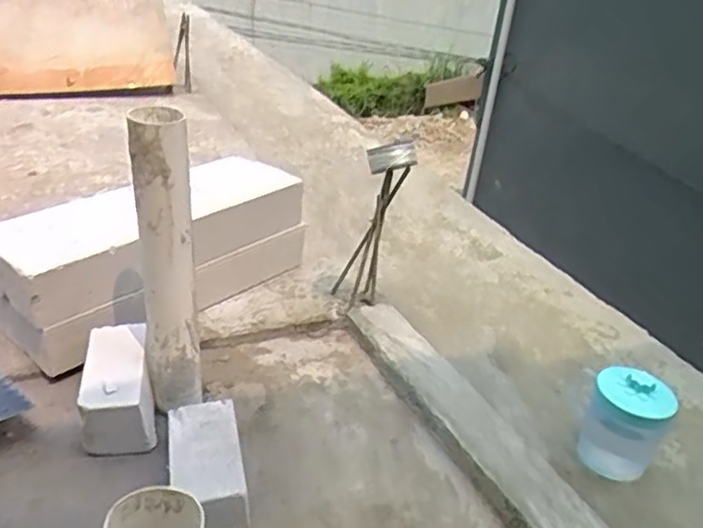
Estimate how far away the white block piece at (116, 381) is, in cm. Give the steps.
Endpoints: (106, 326), (120, 455)
Real span: about 20.6 cm
Span in pixels = sqrt((120 - 106)^2 + (455 - 326)^2) = 130 px
Focal length: about 690 px
Distance = focal length * real span / span in pixels = 690 * 20.6 / 130 = 109.3 cm
